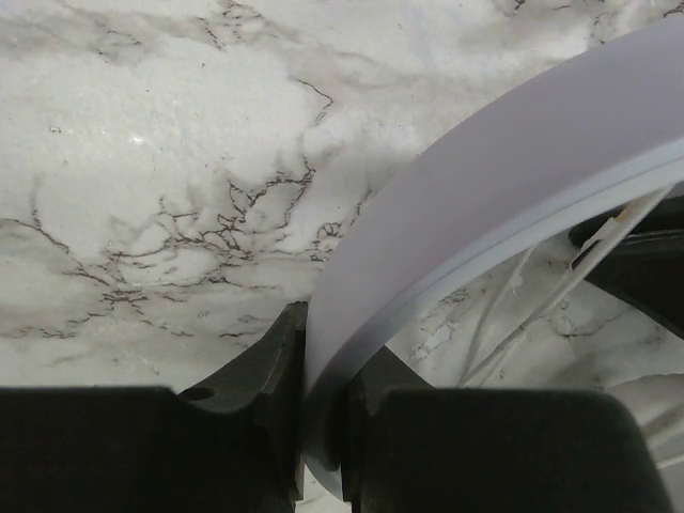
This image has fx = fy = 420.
[request] how far away is the surface at 311,269 from the camera in this shot
Measure in m. Roughly is fine.
[reply] 0.16 m
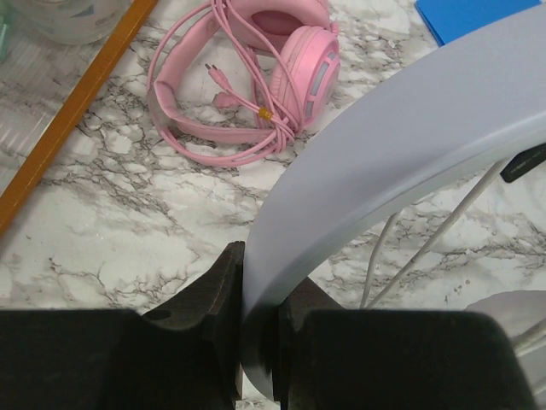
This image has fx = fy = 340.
[request] how far away is the surface at 412,76 from the camera in this shot
Measure in m. Roughly is fine.
[reply] 0.07 m
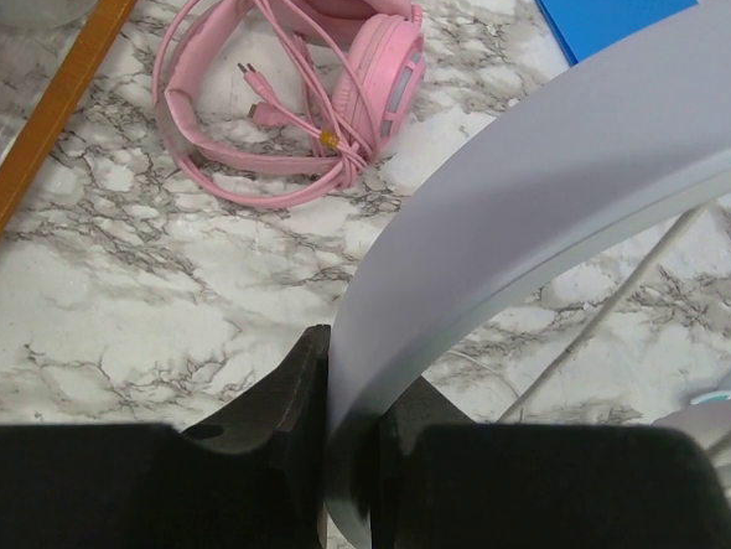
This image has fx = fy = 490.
[request] how far away is the surface at 419,39 from the camera in this shot
Measure in m. Roughly is fine.
[reply] 0.35 m
